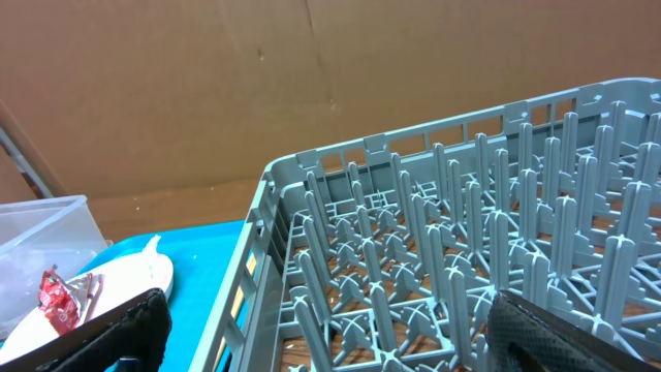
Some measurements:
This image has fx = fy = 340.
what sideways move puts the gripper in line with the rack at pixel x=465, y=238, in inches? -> 6 in to the right
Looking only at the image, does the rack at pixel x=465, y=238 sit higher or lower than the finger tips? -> higher
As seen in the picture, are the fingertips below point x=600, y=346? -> no
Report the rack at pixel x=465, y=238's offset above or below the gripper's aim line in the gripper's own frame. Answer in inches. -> 5 in down
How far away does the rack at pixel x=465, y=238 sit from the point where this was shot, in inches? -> 14 in
